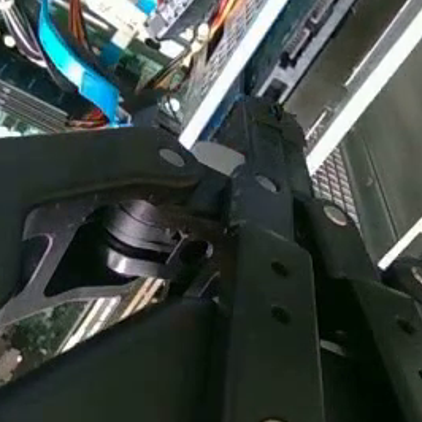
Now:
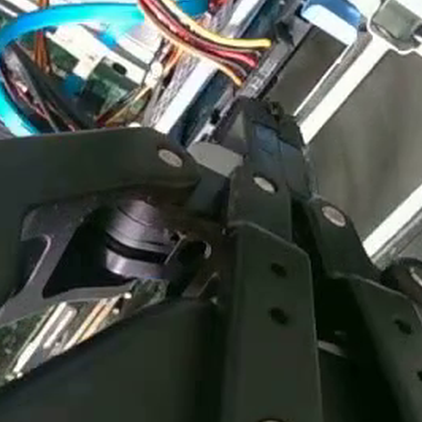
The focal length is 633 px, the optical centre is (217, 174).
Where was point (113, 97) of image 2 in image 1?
[148, 73]
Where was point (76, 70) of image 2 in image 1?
[115, 40]
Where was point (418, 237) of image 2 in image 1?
out of view
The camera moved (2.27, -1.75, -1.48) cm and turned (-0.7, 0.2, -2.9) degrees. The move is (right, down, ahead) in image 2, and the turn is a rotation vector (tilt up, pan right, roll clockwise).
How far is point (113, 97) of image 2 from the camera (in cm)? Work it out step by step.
In image 1: (148, 73)
Lens distortion: small
Corrected for the turn = (148, 73) rotated by (0.7, -0.2, 2.9) degrees = (151, 62)
Shift in x = 151 - 113 = 38 px
Pixels from centre = 151 - 217 = -66 px
Depth = (focal length * move right - pixels from centre * move ahead) / shift = (633 * 2.27 - (-66) * (-1.48)) / 38 = (1436.91 - 97.68) / 38 = 1339.23 / 38 = 35.2 cm
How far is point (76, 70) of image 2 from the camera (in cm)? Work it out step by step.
In image 1: (115, 40)
Lens distortion: small
Corrected for the turn = (115, 40) rotated by (0.7, -0.2, 2.9) degrees = (120, 27)
Shift in x = 120 - 76 = 44 px
Pixels from centre = 120 - 217 = -97 px
Depth = (focal length * move right - pixels from centre * move ahead) / shift = (633 * 2.27 - (-97) * (-1.48)) / 44 = (1436.91 - 143.56) / 44 = 1293.35 / 44 = 29.4 cm
